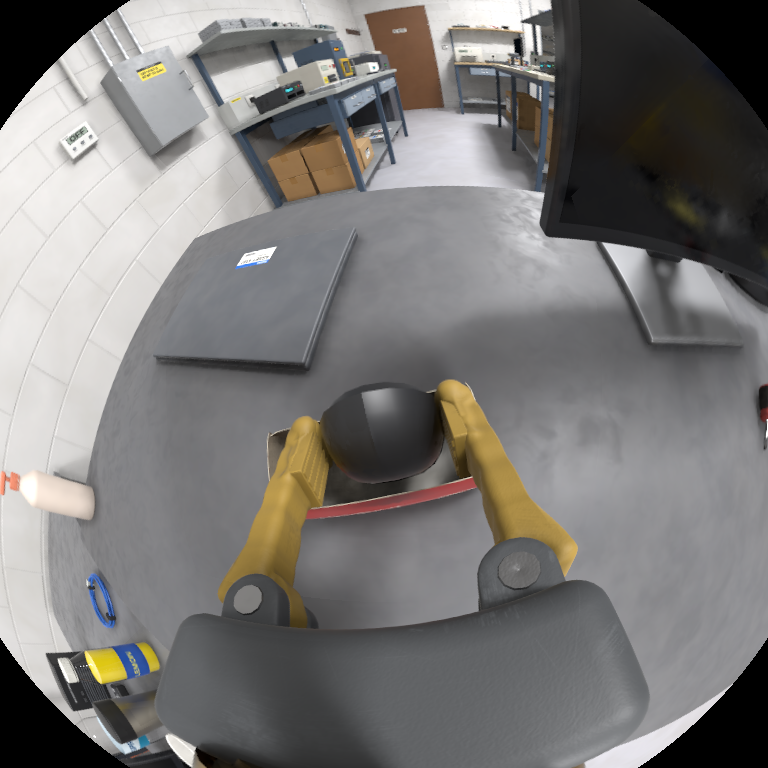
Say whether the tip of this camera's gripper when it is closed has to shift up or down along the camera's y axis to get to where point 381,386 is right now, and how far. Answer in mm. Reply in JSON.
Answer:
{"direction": "up", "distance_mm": 20}

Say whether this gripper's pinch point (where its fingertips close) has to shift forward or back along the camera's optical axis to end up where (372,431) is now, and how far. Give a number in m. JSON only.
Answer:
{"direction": "back", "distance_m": 0.030}

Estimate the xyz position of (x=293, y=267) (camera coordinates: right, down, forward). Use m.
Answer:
(-0.119, -0.153, 0.331)

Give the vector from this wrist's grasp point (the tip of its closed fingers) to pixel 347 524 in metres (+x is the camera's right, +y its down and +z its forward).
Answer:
(-0.029, 0.096, 0.074)

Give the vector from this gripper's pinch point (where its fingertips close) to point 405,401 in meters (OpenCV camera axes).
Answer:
(0.010, -0.014, -0.024)

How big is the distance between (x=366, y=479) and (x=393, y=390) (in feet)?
0.14

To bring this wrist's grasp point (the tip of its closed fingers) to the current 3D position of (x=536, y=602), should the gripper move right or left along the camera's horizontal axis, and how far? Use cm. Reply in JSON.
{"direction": "right", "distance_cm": 2.5}

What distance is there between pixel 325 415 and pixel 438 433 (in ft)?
0.17

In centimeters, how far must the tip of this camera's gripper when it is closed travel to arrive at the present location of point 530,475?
14.3

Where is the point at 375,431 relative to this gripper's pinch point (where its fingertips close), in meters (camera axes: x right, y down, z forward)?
(-0.002, -0.003, -0.030)

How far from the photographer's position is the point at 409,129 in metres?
2.46

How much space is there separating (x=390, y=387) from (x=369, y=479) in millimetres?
44

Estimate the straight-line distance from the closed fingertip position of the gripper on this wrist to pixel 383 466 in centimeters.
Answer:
2.8

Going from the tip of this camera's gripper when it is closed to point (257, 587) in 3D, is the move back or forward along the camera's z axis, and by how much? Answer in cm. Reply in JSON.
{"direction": "back", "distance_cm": 8.2}

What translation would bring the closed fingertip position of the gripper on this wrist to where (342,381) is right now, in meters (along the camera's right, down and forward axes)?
(-0.038, -0.023, 0.130)

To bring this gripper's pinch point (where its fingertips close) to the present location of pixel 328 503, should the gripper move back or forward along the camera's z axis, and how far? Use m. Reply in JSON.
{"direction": "forward", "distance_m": 0.046}

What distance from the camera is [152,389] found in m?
0.34

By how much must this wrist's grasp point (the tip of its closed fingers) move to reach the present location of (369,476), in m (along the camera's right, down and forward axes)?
(-0.005, 0.020, -0.017)

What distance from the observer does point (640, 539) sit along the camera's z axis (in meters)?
0.14

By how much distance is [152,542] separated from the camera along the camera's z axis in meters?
0.23
